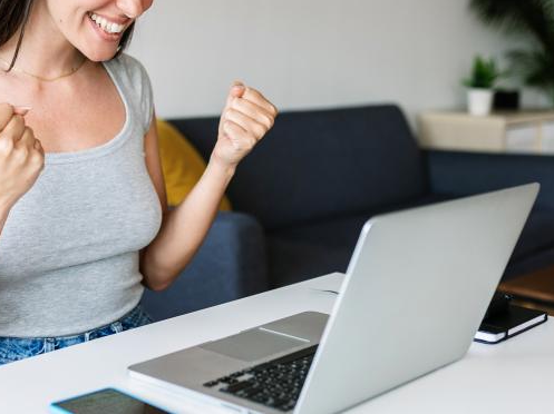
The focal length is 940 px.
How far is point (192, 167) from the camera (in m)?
2.664
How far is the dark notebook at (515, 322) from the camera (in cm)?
120.4
